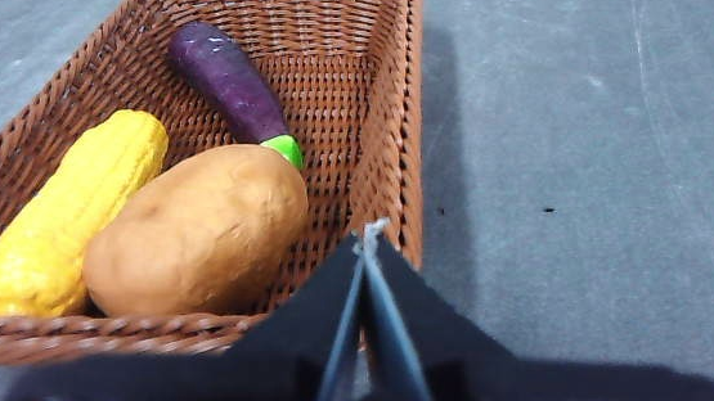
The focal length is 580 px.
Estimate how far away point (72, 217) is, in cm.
23.2
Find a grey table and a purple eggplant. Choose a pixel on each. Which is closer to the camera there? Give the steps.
Grey table: at (593, 84), depth ≈ 36.8 cm
Purple eggplant: at (227, 81), depth ≈ 31.4 cm
Depths: 31.4 < 36.8
Closer: purple eggplant
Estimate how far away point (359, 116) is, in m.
0.346
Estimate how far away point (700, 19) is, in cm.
41.8
